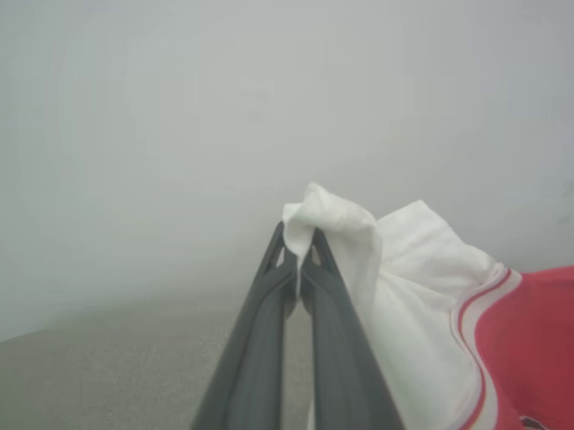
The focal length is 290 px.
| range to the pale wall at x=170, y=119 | 48 cm |
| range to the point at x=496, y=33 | 45 cm |
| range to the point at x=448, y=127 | 52 cm |
